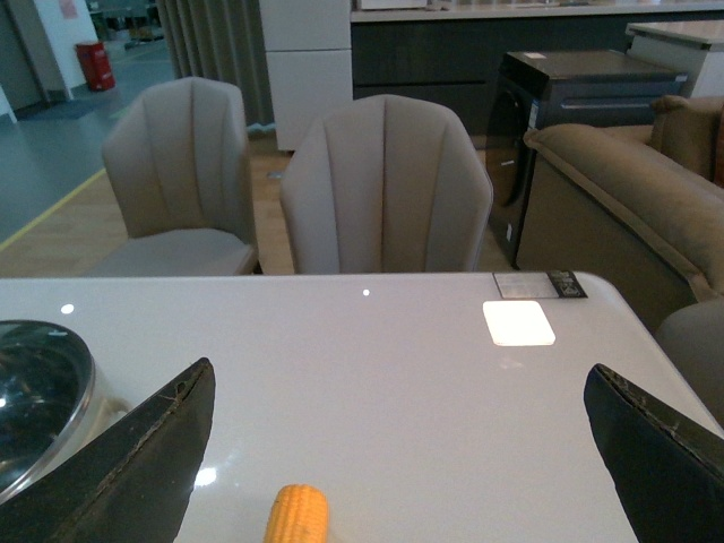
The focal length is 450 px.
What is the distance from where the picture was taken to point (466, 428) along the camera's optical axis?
0.521 metres

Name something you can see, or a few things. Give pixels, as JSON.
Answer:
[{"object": "sofa", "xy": [611, 192]}]

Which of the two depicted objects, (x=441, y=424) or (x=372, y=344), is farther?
(x=372, y=344)

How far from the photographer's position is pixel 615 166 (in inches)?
50.73

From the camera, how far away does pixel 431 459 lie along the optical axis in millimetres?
486

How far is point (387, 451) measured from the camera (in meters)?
0.494

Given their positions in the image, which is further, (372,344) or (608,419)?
(372,344)

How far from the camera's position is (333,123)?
1011 millimetres

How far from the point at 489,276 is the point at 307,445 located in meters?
0.451

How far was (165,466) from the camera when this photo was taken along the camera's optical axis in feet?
0.259

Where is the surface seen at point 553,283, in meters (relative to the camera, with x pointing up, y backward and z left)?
(-0.011, -0.757, -0.323)

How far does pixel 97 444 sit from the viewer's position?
7.2 cm

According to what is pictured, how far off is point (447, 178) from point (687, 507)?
3.272 ft

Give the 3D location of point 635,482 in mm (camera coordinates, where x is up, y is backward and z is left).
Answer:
(-39, -84, -52)

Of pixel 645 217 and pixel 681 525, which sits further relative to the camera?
pixel 645 217

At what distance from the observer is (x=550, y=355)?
62.4 centimetres

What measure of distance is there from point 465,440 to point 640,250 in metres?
0.926
